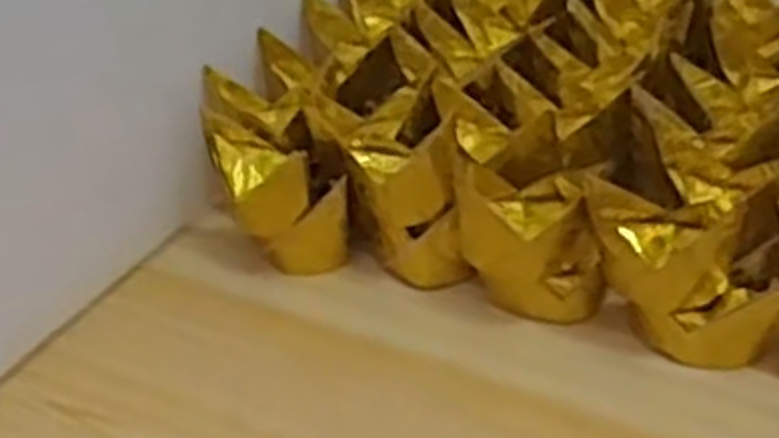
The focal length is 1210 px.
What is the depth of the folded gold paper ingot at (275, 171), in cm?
52.1
